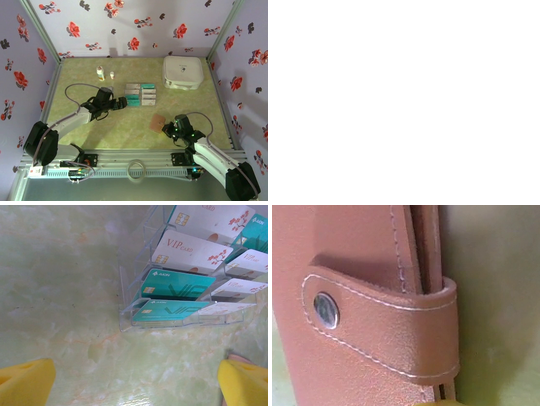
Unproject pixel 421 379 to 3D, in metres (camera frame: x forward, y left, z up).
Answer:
(0.084, -0.004, -0.016)

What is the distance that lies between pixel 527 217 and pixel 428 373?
0.127ft

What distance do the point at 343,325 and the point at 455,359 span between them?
1.19 inches

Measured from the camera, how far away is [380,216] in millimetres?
83

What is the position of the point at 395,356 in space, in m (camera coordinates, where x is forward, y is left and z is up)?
(0.086, 0.002, -0.011)

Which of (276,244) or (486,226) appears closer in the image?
(486,226)

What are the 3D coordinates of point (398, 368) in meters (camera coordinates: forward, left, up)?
(0.087, 0.001, -0.014)

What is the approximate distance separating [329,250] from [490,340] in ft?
0.154

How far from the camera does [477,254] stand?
0.084 meters

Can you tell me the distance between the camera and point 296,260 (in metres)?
0.113

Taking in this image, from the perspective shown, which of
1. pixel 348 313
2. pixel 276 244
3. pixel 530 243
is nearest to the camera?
pixel 530 243

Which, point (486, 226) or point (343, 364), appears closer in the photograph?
point (486, 226)

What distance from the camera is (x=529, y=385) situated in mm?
86

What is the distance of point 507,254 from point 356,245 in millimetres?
36

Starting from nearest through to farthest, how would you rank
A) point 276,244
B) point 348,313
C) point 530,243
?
point 530,243 < point 348,313 < point 276,244

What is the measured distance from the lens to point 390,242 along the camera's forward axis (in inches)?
3.29

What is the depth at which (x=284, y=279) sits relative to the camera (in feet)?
0.397

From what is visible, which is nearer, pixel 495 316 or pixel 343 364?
pixel 495 316

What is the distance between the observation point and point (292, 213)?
0.348 ft

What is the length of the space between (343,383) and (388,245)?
51 mm

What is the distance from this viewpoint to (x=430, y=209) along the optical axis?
0.082m

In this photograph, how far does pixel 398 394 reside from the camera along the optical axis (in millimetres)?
98

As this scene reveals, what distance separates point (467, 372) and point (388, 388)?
0.068ft
